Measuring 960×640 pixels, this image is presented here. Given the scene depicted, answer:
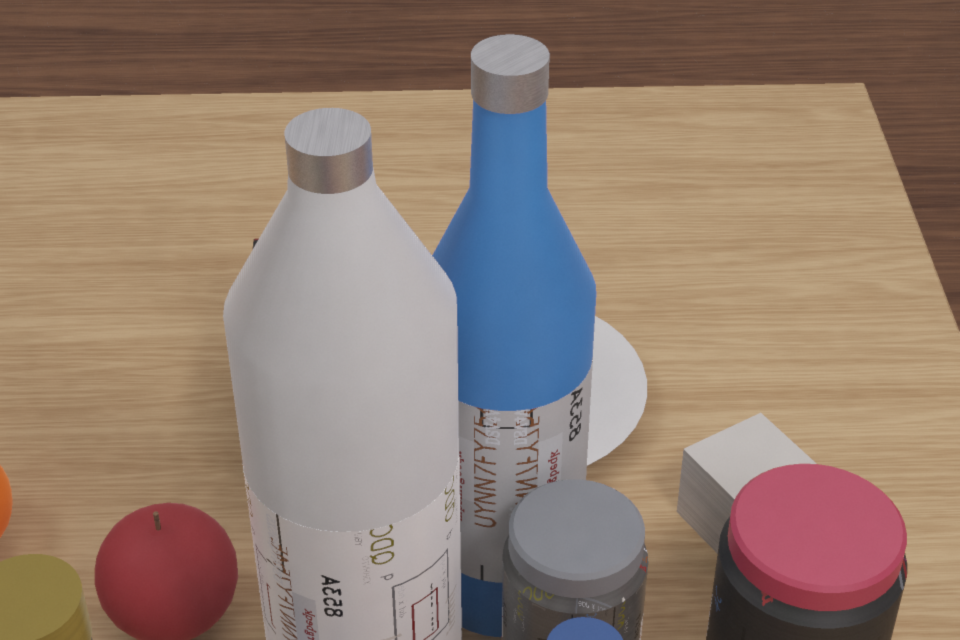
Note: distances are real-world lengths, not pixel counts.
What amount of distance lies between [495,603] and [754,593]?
0.151 m

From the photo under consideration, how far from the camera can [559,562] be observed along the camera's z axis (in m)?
0.681

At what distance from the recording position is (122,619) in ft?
2.499

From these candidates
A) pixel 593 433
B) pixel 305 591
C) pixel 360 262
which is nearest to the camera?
pixel 360 262

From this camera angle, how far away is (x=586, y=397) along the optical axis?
2.376ft

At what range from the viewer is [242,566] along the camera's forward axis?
0.829 m

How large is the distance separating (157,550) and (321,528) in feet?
0.488

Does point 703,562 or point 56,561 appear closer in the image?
point 56,561

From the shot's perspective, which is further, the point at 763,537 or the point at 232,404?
the point at 232,404

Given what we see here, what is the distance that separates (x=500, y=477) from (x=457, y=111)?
475mm

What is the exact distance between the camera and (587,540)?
69.0 cm

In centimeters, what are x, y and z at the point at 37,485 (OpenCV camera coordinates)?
(-23.4, 8.8, 87.2)

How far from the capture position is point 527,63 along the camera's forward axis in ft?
2.047

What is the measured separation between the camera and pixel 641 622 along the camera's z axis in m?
0.723

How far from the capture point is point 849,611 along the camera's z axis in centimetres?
66.3

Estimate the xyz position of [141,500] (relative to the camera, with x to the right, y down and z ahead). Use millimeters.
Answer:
(-177, 95, 864)

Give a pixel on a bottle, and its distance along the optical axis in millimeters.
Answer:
[347,403], 595 millimeters

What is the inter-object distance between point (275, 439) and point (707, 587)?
0.954 ft
